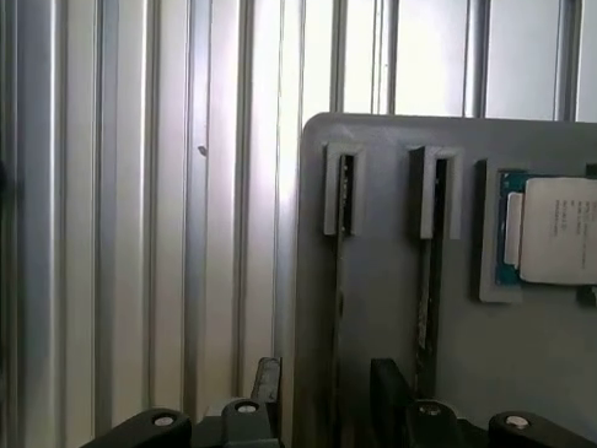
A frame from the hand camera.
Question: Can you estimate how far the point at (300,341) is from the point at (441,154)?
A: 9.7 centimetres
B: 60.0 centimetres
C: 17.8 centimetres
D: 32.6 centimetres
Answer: A: 9.7 centimetres

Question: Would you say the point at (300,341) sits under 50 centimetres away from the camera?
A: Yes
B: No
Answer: A: Yes

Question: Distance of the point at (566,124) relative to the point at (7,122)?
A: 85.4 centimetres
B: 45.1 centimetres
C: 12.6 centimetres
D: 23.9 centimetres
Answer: D: 23.9 centimetres

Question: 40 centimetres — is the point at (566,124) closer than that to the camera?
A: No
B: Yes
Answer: B: Yes

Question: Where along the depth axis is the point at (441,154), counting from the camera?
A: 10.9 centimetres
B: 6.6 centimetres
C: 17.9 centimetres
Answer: C: 17.9 centimetres

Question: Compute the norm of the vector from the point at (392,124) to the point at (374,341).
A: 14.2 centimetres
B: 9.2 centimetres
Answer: B: 9.2 centimetres

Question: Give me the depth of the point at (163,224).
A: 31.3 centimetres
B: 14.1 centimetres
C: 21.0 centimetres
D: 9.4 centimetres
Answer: C: 21.0 centimetres

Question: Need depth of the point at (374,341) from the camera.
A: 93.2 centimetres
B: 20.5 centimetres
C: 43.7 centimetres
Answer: B: 20.5 centimetres

